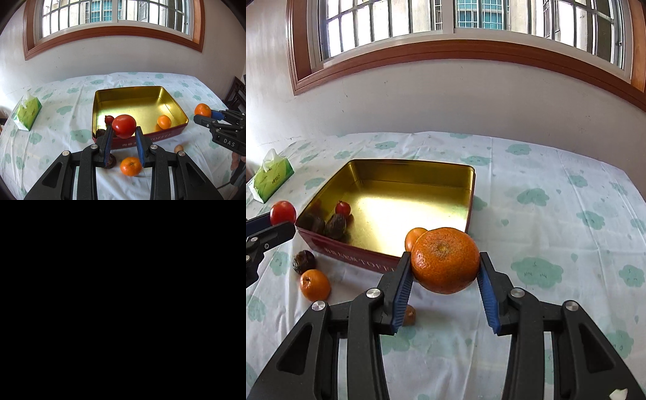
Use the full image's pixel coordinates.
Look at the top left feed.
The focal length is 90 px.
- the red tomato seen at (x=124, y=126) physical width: 0.029 metres
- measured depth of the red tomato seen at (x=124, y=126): 0.109 metres
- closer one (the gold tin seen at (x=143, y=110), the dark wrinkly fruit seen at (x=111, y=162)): the dark wrinkly fruit
